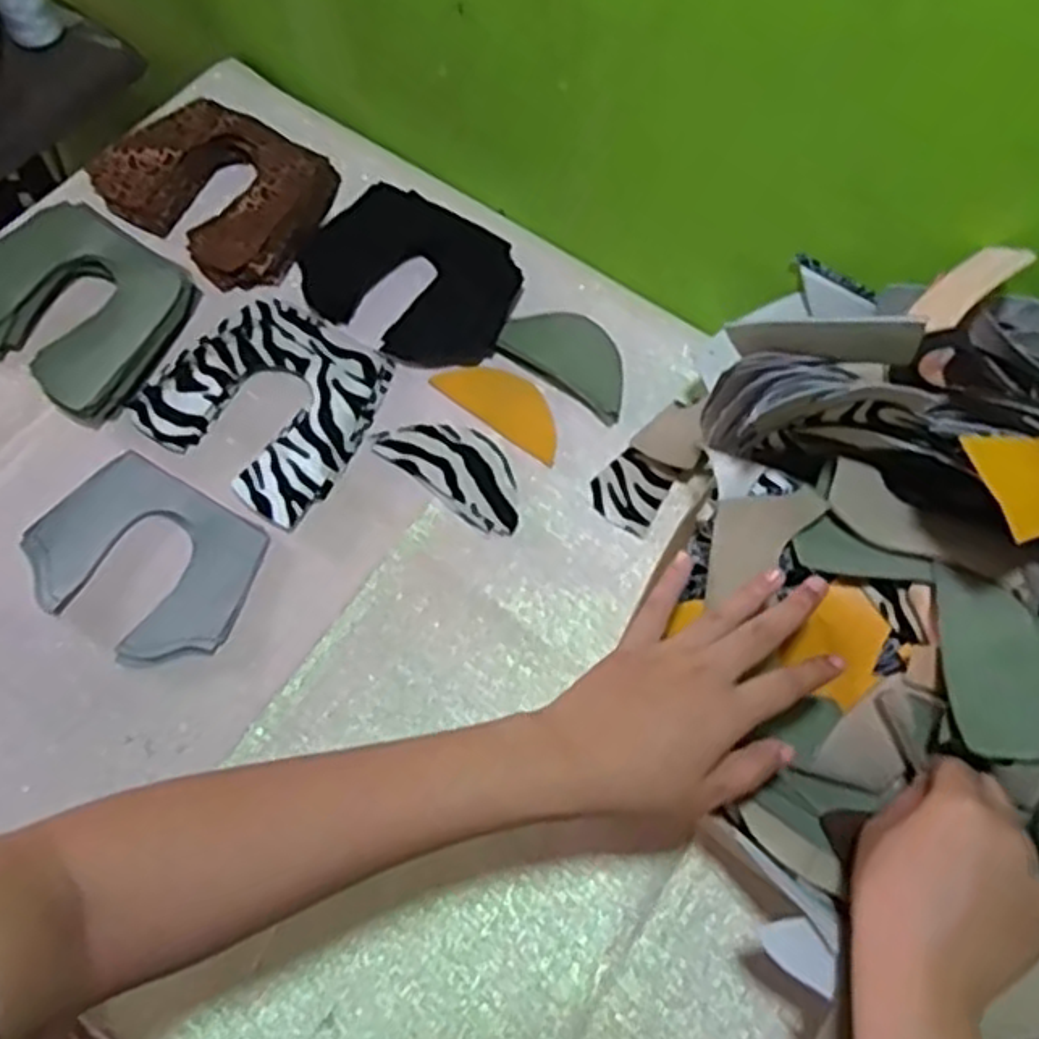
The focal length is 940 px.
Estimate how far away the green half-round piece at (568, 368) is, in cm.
70.4
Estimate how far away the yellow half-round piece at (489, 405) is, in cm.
70.0
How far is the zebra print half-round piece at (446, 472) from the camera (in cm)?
66.5
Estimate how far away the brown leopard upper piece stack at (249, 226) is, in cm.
76.4
